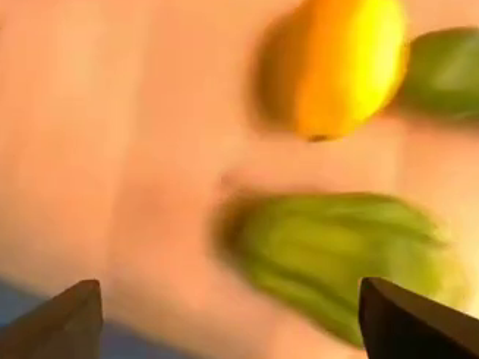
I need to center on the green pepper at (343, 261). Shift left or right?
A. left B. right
B.
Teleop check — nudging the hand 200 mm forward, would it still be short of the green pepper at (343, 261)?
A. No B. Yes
A.
